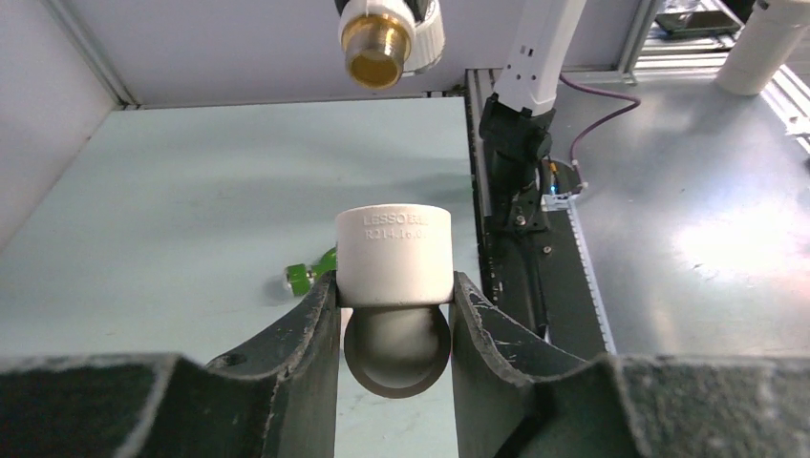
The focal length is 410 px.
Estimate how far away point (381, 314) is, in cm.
11.7
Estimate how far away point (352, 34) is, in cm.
13.9
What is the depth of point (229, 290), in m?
0.542
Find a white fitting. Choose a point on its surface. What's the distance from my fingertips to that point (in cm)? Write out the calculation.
Where the fingertips would meet: pixel (401, 278), depth ~ 14.9 cm
White fitting: pixel (394, 240), depth ~ 11.7 cm
Ahead = object depth - fingertip depth = 11.7 - 14.9 = -3.2 cm
Right of the fingertips ~ -0.1 cm
Down from the fingertips ~ -1.5 cm
Straight-line distance = sqrt(ahead**2 + right**2 + down**2) = sqrt((-3.2)**2 + (-0.1)**2 + (-1.5)**2) = 3.5 cm
